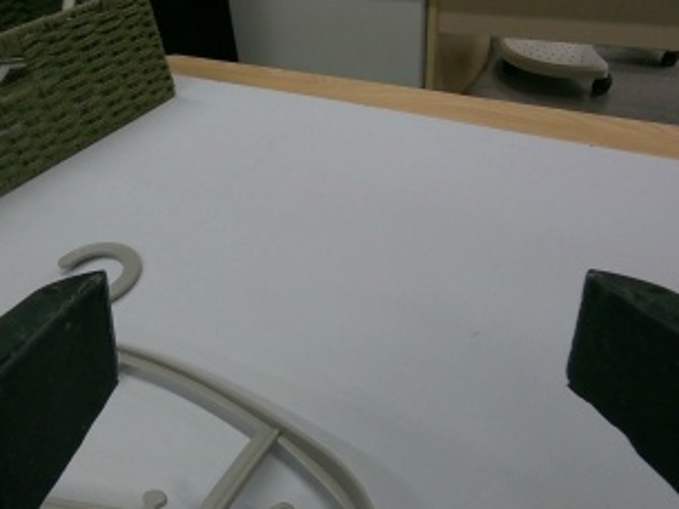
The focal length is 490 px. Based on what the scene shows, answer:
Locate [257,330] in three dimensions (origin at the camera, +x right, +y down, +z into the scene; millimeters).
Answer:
(-48, 44, 278)

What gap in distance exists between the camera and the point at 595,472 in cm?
21.0

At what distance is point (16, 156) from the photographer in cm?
41.1

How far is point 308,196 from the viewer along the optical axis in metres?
0.373

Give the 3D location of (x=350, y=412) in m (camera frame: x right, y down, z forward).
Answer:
(0.005, 0.077, 0.236)

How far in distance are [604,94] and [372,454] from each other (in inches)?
71.85

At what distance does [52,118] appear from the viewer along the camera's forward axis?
0.429m

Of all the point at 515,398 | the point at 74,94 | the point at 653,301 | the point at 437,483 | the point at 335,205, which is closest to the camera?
the point at 653,301

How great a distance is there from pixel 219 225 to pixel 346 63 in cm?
137.0

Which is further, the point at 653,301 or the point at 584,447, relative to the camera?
the point at 584,447

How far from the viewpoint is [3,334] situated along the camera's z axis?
2.51 inches

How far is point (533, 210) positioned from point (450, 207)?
54mm

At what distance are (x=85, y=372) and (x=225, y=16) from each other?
159.2 cm

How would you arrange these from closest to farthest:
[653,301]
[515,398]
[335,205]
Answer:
[653,301] → [515,398] → [335,205]

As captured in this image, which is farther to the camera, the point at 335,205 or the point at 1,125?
the point at 1,125

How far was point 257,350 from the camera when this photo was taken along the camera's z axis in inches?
10.50

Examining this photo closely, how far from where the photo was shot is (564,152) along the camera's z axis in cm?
39.2

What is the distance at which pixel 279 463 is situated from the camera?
21.8cm

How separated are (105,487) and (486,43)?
1.997 meters

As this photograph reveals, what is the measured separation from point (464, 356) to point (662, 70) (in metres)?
1.982

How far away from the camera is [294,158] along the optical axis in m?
0.417

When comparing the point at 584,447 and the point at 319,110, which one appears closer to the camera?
the point at 584,447

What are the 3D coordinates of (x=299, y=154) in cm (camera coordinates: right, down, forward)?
(-3.6, -8.7, 42.1)
